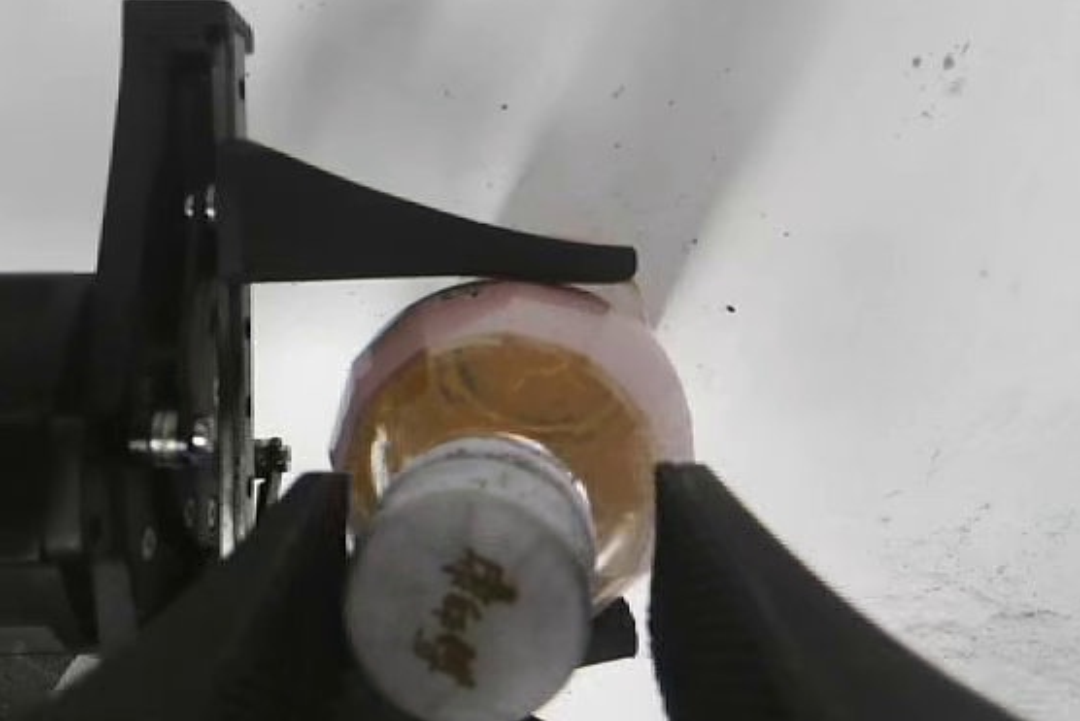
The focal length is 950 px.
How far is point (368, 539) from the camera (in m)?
0.106
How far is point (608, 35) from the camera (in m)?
0.301
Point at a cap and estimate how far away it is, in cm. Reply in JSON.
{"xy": [467, 597], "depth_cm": 10.6}
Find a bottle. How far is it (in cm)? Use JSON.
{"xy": [511, 412], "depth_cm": 14.4}
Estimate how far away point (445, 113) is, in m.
0.311
